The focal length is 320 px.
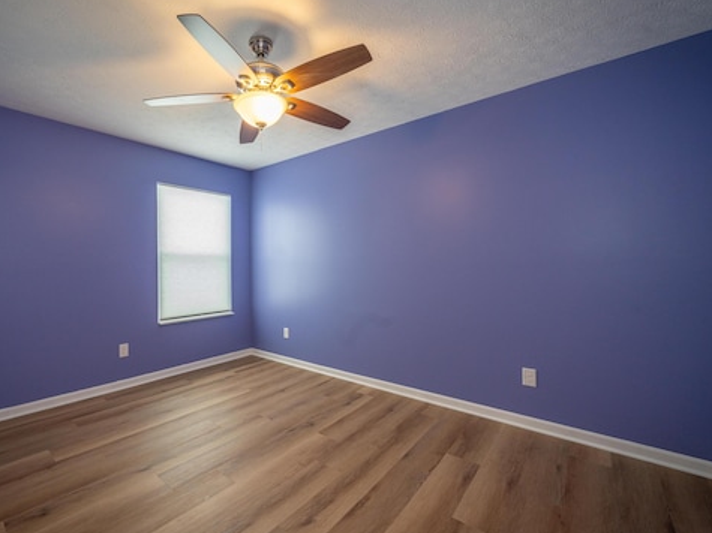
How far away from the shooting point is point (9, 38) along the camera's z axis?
1.49m

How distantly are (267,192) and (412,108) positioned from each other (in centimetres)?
209

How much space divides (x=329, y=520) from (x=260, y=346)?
9.48 feet

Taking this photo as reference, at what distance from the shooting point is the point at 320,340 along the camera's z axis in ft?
11.9

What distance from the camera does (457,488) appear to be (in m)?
1.84

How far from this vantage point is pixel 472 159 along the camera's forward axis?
2779 mm

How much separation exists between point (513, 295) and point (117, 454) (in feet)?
9.71

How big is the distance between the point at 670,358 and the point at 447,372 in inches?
51.9

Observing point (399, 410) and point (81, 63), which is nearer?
point (81, 63)

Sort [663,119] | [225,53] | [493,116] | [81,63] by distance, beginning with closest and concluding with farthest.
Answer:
[225,53], [81,63], [663,119], [493,116]

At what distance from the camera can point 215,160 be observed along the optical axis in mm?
3686

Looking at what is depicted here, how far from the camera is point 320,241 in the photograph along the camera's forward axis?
3613 millimetres

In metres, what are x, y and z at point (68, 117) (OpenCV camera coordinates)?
(-2.48, -1.28, 2.38)

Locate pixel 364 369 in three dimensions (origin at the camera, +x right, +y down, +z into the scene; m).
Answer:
(0.04, 1.04, 3.32)

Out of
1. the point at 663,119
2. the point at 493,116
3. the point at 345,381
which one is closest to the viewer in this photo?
the point at 663,119

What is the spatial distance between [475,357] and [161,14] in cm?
306

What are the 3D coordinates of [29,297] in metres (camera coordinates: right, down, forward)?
(-2.73, 0.26, 2.27)

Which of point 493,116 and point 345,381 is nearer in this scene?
point 493,116

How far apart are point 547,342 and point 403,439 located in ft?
4.03

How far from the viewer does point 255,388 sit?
302 centimetres

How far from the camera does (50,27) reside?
146cm

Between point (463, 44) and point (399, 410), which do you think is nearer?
point (463, 44)

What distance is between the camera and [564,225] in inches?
97.3
